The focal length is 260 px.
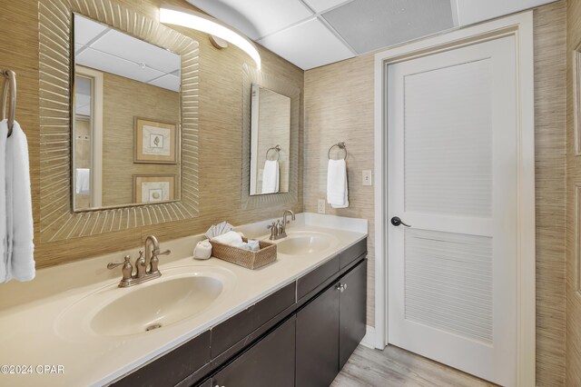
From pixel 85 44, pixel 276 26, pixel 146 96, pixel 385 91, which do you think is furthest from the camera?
pixel 385 91

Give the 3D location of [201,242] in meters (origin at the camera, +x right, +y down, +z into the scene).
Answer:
(-0.45, 0.24, 1.31)

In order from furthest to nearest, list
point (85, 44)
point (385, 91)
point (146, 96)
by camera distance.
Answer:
point (385, 91) > point (146, 96) > point (85, 44)

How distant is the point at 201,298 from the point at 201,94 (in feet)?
3.30

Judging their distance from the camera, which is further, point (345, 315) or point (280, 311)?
point (345, 315)

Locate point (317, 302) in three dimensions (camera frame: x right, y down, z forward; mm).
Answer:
(133, 541, 1290)

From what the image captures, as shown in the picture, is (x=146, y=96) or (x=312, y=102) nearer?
(x=146, y=96)

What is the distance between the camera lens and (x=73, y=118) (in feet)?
3.18

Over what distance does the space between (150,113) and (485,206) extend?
6.22 ft

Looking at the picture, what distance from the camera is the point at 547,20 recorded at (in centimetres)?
136

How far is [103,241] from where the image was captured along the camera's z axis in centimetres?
106

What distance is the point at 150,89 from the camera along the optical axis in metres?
1.18

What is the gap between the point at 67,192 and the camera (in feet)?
3.16

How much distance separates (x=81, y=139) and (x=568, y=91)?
7.29 feet

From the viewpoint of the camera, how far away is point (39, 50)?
0.89 metres

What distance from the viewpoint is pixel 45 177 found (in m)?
0.91

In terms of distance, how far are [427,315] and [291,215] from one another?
1.15 m

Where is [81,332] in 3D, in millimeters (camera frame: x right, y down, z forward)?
(-571, 378, 711)

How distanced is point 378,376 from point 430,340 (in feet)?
1.49

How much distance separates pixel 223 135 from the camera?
4.98 ft

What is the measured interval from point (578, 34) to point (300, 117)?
157cm

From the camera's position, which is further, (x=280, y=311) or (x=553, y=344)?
(x=553, y=344)

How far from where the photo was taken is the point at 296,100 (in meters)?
2.11
